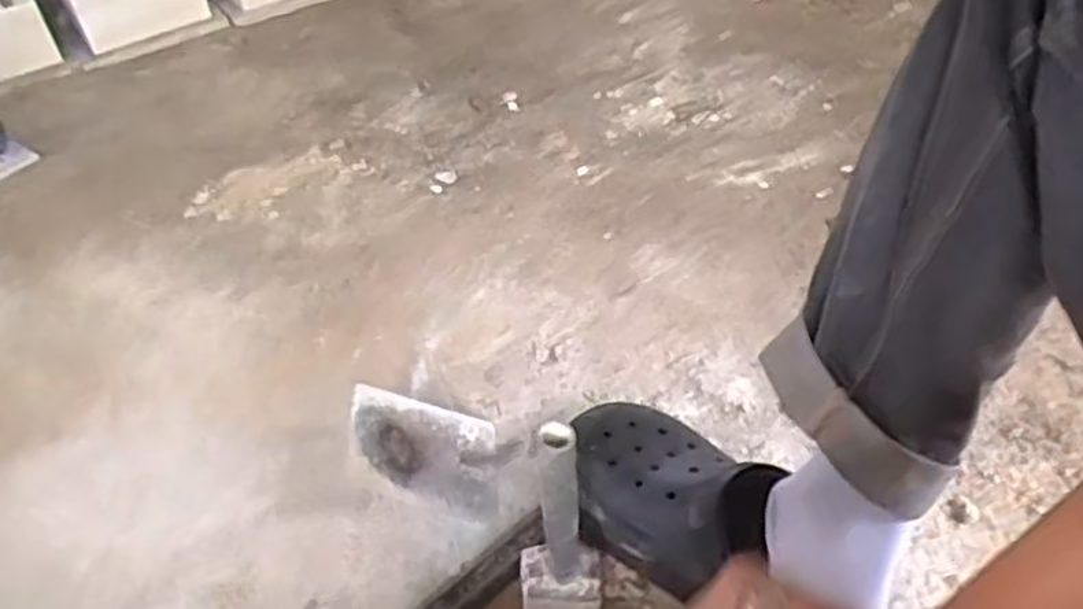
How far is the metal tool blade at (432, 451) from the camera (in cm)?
75.2
